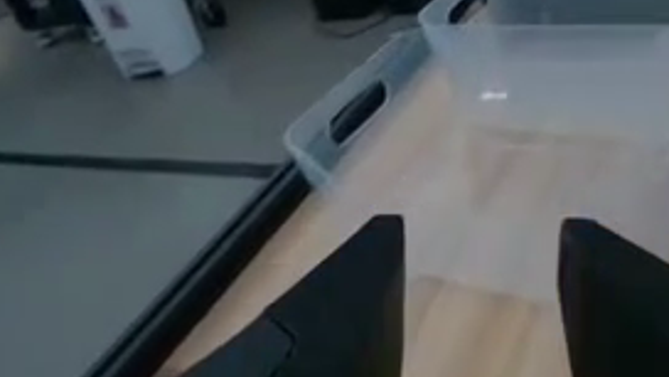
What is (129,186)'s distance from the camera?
2.564 meters

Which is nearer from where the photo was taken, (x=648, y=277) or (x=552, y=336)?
(x=648, y=277)

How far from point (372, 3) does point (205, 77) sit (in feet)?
2.337

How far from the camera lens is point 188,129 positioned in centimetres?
278.7

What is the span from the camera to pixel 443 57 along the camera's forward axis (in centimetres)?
51.7

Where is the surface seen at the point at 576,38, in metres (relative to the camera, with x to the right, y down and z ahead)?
(0.138, -0.085, 0.436)

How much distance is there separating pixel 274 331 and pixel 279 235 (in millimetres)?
433

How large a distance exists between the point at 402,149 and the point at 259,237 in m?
0.115

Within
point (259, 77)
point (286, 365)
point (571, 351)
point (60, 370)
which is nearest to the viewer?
point (286, 365)

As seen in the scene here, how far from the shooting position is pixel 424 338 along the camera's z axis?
38.8cm

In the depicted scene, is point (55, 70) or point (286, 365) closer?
point (286, 365)

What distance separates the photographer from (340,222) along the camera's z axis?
0.494 m

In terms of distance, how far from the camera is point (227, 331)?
44.6cm

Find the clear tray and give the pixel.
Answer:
(616, 43)

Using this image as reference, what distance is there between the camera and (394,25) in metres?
2.976

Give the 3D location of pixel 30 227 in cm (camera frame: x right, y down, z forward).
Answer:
(-91.7, 11.4, 255.9)

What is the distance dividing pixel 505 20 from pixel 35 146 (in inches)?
110.12

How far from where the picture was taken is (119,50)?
3333 millimetres
